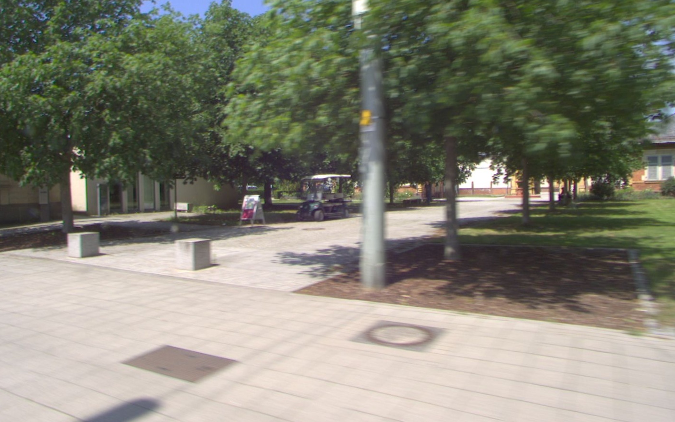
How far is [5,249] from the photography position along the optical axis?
11.7 meters

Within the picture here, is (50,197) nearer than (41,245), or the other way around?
(41,245)

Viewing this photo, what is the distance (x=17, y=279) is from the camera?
7.52 m

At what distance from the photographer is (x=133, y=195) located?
2422 cm

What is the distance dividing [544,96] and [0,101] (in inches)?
484

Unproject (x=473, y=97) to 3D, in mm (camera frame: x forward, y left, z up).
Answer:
(5724, -1642, 1319)

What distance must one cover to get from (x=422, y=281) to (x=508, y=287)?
1183mm

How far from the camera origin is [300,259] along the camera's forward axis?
9.30m

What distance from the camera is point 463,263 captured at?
799 centimetres

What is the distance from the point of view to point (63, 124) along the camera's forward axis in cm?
1169

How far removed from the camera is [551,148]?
488cm

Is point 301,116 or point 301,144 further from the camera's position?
point 301,116

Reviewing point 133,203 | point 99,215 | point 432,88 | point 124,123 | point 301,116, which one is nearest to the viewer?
point 432,88

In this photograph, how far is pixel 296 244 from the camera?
11417 millimetres

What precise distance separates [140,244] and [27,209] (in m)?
9.91

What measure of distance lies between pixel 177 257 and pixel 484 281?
5.31m

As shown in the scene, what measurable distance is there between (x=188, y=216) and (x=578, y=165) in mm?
18698

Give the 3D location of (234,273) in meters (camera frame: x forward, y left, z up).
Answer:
(7.91, 1.74, -1.01)

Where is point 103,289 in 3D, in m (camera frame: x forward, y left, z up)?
(6.76, 3.42, -1.10)

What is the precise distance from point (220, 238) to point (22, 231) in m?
7.90

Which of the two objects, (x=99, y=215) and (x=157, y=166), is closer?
(x=157, y=166)

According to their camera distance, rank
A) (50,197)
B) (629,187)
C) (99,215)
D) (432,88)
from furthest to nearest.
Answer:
(629,187), (99,215), (50,197), (432,88)

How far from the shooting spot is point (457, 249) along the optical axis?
8178 mm
